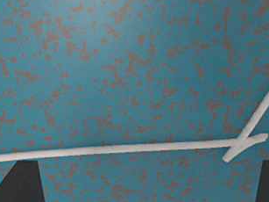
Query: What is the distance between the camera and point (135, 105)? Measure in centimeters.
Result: 13.5 cm.
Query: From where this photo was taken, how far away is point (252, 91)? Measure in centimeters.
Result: 12.9 cm.
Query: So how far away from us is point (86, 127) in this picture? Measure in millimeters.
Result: 142 mm.
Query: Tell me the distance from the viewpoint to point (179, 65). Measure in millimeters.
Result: 127 mm.
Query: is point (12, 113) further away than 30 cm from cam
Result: No.
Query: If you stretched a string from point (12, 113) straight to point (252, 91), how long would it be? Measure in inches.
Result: 4.8 in.
